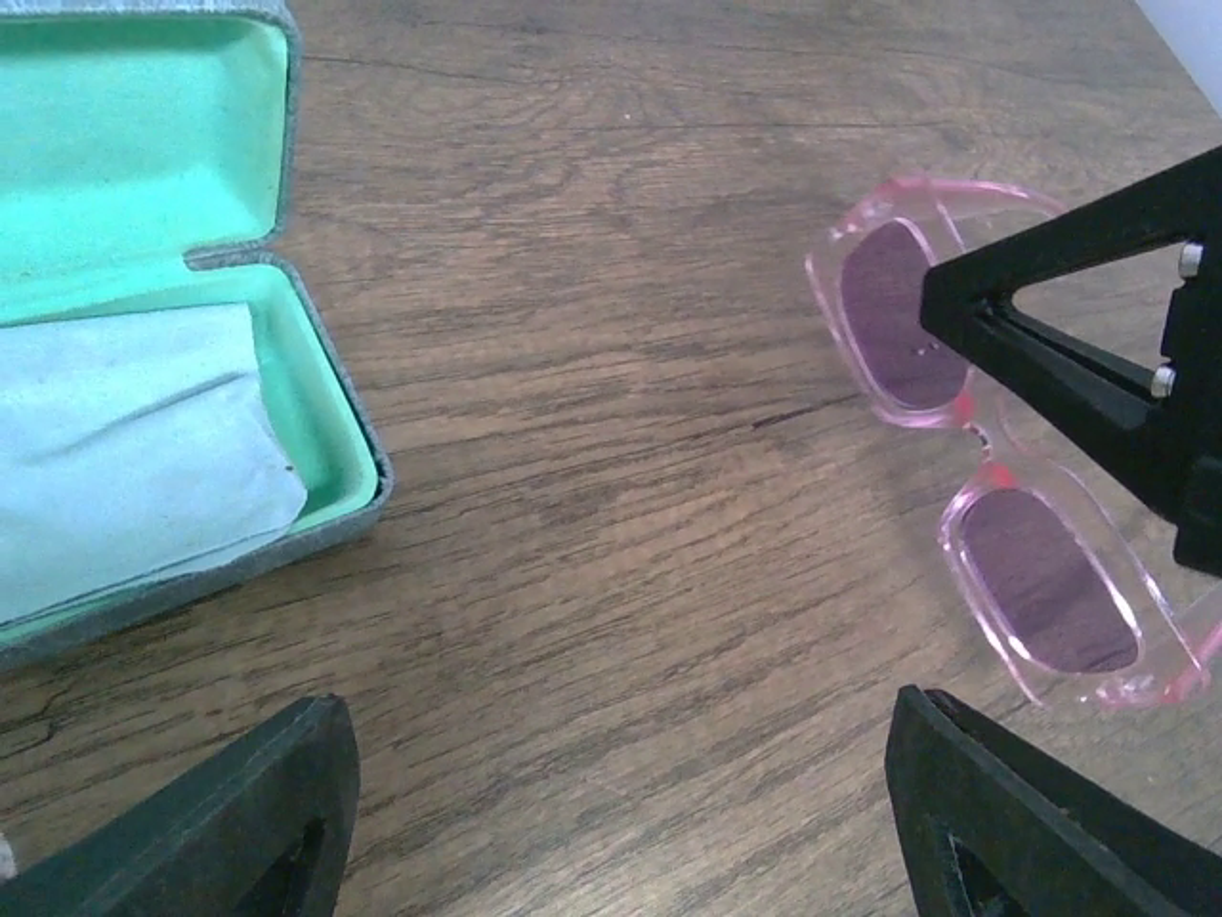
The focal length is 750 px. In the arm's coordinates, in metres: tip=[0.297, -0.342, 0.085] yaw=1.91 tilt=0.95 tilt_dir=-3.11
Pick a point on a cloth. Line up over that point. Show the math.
Cloth: pixel (146, 472)
Where the gripper would land: (489, 774)
Gap right in the image ~ -0.075 m
Gap up in the image ~ 0.053 m
Image right, in the arm's axes = (cos(yaw), sin(yaw)) = (cos(1.91), sin(1.91)) = (-0.333, 0.943)
Image up, in the arm's axes = (-sin(yaw), cos(yaw)) = (-0.943, -0.333)
Move = gap right * image right + gap up * image up = -0.075 * (-0.333, 0.943) + 0.053 * (-0.943, -0.333) = (-0.025, -0.088) m
Target = tip + move = (0.297, -0.342) + (-0.025, -0.088) = (0.272, -0.430) m
Distance to move = sqrt((-0.025)**2 + (-0.088)**2) = 0.091 m
Already lined up (within 0.02 m)? 0.091 >= 0.02, so no
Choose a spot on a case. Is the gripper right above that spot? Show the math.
Case: pixel (149, 109)
Where the gripper would land: (489, 774)
Gap right in the image ~ -0.082 m
Gap up in the image ~ 0.110 m
Image right, in the arm's axes = (cos(yaw), sin(yaw)) = (cos(1.91), sin(1.91)) = (-0.333, 0.943)
Image up, in the arm's axes = (-sin(yaw), cos(yaw)) = (-0.943, -0.333)
Move = gap right * image right + gap up * image up = -0.082 * (-0.333, 0.943) + 0.110 * (-0.943, -0.333) = (-0.076, -0.114) m
Target = tip + move = (0.297, -0.342) + (-0.076, -0.114) = (0.221, -0.456) m
Distance to move = sqrt((-0.076)**2 + (-0.114)**2) = 0.137 m
Lined up (within 0.02 m)? 0.137 >= 0.02, so no
